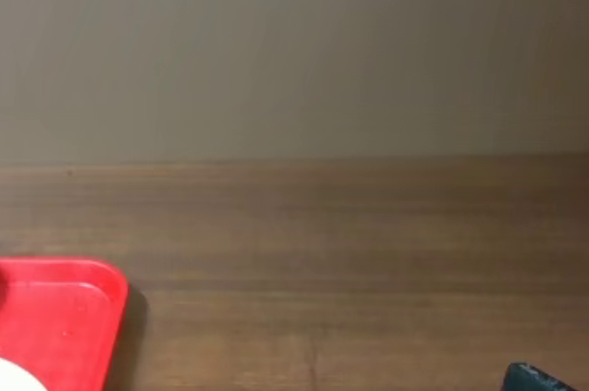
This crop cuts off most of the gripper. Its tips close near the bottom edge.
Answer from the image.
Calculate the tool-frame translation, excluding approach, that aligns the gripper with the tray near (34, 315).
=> 5.3 in left and 7.0 in down.
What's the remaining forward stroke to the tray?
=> 9.7 in.
